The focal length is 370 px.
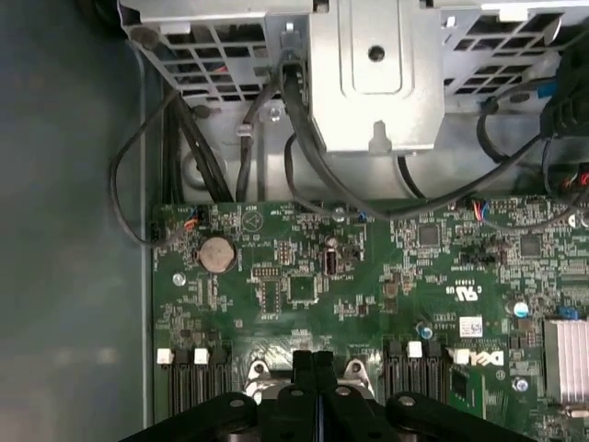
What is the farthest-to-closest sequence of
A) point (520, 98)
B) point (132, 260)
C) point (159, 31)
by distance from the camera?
point (520, 98)
point (132, 260)
point (159, 31)

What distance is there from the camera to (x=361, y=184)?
8.91 inches

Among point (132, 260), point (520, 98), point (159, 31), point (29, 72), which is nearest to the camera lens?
point (29, 72)

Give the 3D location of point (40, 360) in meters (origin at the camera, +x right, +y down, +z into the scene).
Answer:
(-0.089, 0.048, 0.127)

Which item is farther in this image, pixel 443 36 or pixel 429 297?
pixel 429 297

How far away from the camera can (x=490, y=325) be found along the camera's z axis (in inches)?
8.16

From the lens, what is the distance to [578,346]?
0.647 feet

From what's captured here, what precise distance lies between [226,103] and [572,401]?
10.32 inches

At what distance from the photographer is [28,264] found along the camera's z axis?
0.122 m

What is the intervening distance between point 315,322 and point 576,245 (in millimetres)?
157

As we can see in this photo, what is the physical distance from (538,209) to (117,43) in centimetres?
24.8

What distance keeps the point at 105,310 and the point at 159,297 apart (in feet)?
0.149

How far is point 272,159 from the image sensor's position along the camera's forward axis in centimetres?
23.0

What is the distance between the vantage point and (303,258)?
0.213 m

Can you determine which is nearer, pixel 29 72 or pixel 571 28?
pixel 29 72

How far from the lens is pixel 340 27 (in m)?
0.134

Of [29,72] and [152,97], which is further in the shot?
[152,97]

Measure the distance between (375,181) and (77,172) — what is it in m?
0.160

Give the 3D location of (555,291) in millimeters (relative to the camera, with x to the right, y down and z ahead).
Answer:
(151, 38, 207)

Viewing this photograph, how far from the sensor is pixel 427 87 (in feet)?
0.433

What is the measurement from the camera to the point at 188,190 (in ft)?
0.764

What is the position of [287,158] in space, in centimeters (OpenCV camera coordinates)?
(-0.3, -4.0, 22.4)

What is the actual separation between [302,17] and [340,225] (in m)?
0.111
